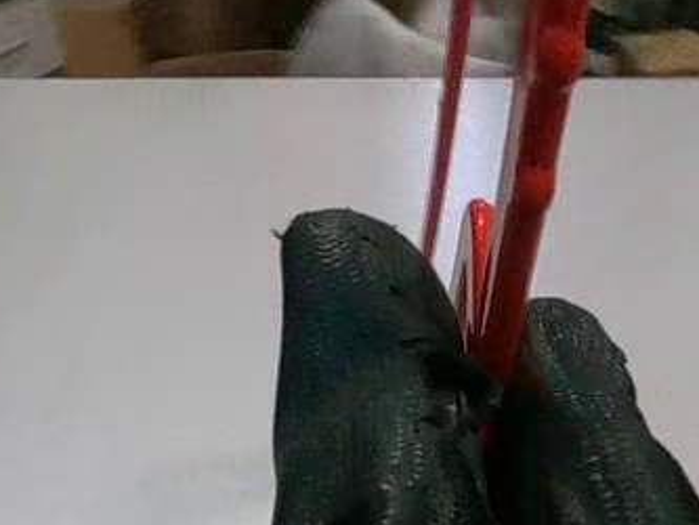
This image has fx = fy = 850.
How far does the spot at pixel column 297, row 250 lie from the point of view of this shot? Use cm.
9
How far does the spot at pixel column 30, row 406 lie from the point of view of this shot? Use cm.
33
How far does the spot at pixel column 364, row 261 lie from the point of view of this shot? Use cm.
8
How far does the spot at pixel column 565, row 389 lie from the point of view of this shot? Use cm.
7
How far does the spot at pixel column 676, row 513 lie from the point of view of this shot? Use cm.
6
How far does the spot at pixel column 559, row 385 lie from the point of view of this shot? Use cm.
7
